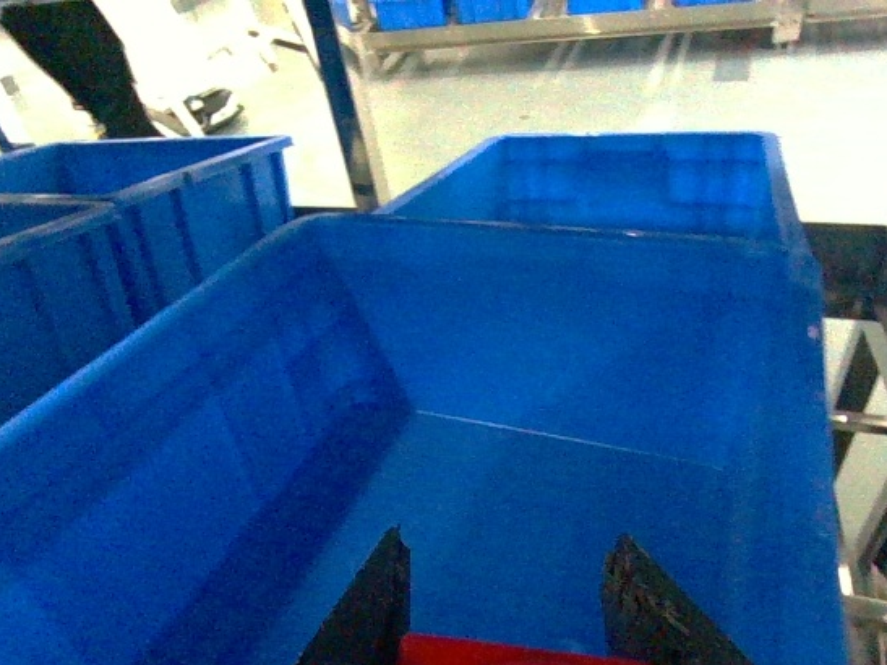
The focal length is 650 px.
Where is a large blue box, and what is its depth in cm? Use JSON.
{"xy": [675, 182], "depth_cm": 76.1}
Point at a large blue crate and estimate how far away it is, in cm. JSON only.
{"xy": [197, 198], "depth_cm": 78.6}
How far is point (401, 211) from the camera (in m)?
0.582
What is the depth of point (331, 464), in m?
0.489
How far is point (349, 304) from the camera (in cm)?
48.5
